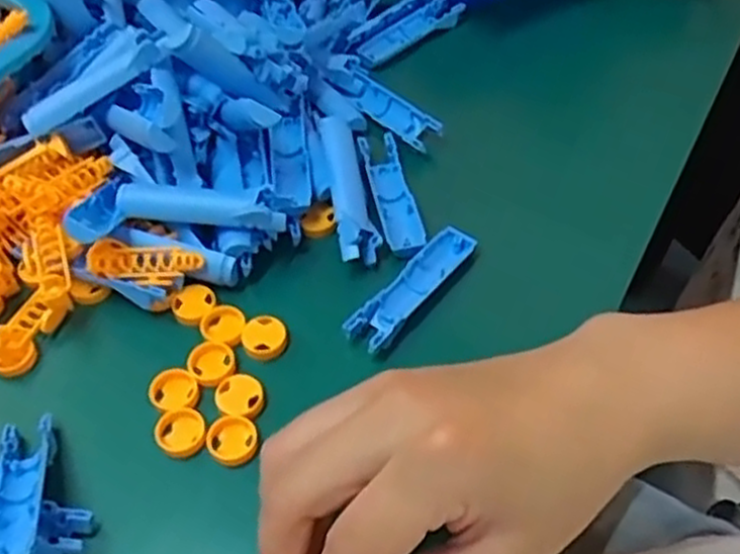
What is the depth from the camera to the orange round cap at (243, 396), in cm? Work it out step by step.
Opposite edges: (214, 396), (265, 396)
True size across the line of sight ≈ 2.1 cm
Size in pixels = 265 - 214 = 51 px
Focal length ≈ 790 px
Depth = focal length * true size / size in pixels = 790 * 2.1 / 51 = 32.5 cm
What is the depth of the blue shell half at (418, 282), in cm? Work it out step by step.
Opposite edges: (353, 340), (462, 232)
True size across the line of sight ≈ 7.0 cm
Size in pixels = sqrt((462 - 353)^2 + (340 - 232)^2) = 153 px
Depth = focal length * true size / size in pixels = 790 * 7.0 / 153 = 36.1 cm
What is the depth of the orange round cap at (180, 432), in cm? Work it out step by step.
Opposite edges: (153, 432), (206, 432)
True size across the line of sight ≈ 2.1 cm
Size in pixels = 206 - 153 = 53 px
Depth = focal length * true size / size in pixels = 790 * 2.1 / 53 = 31.3 cm
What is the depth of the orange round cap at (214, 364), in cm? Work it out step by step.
Opposite edges: (186, 364), (236, 364)
True size across the line of sight ≈ 2.2 cm
Size in pixels = 236 - 186 = 50 px
Depth = focal length * true size / size in pixels = 790 * 2.2 / 50 = 34.8 cm
